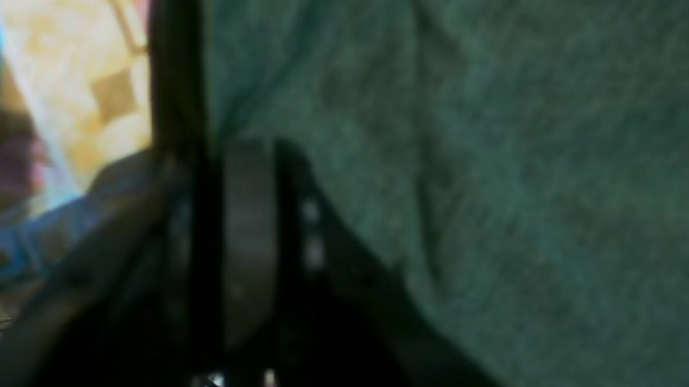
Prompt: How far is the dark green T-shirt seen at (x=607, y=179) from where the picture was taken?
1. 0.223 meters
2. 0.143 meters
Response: 2

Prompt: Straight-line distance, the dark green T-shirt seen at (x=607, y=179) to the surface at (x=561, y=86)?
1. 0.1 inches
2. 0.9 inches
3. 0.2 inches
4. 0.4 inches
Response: 2

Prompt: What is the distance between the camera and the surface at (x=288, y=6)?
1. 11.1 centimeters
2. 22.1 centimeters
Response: 1

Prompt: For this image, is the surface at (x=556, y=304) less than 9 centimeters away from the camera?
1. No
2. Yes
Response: 1

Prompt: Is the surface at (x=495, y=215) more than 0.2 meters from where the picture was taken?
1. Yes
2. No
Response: 2

